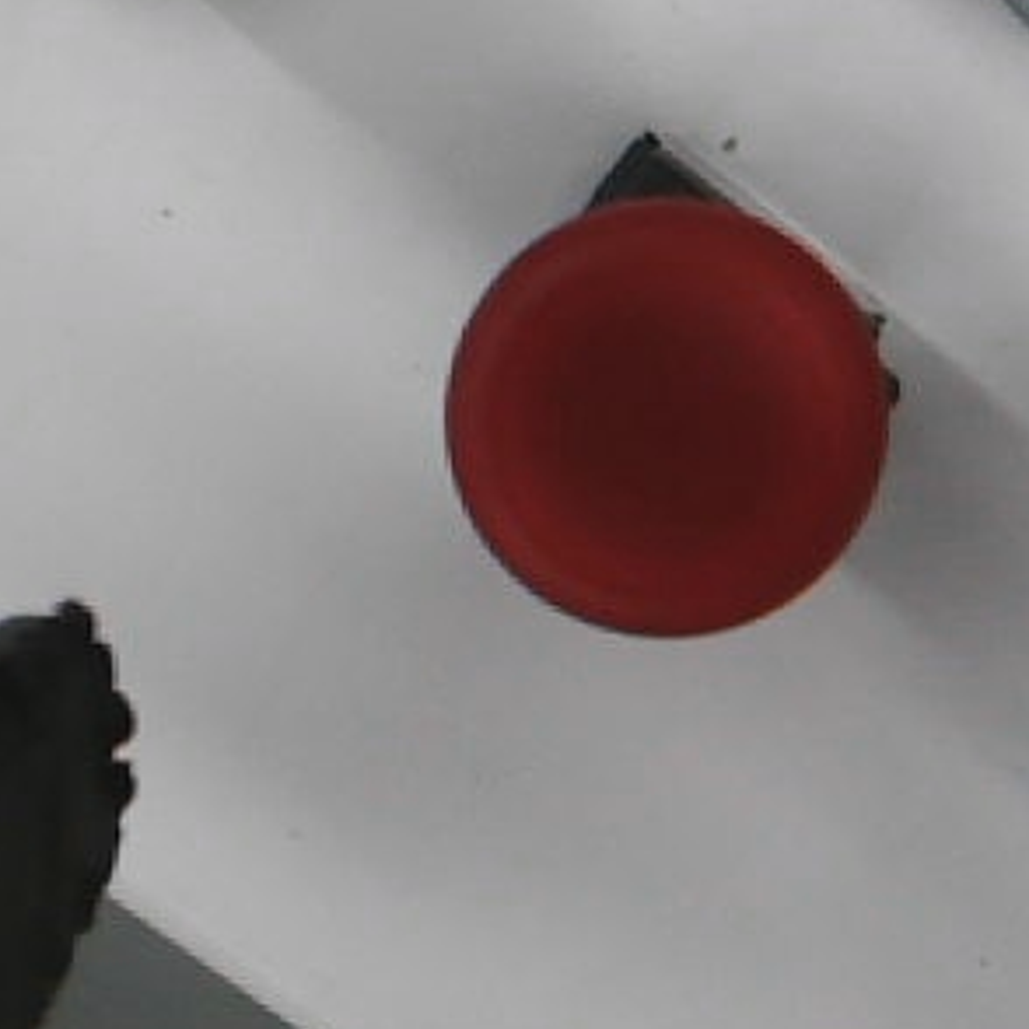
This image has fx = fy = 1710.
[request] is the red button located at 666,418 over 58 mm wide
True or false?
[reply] False.
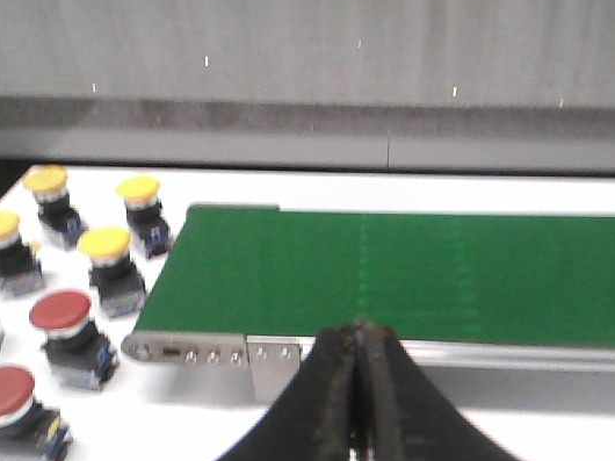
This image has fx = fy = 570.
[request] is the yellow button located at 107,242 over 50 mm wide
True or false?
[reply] False.
